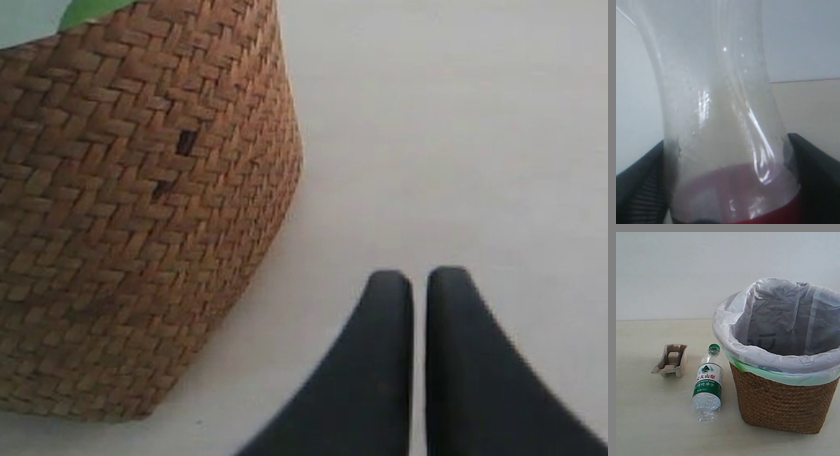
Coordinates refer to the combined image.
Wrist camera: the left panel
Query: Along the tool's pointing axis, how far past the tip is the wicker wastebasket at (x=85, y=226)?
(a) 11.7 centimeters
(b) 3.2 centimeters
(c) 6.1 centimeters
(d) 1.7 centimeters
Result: a
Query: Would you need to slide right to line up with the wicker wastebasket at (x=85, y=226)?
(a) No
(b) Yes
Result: a
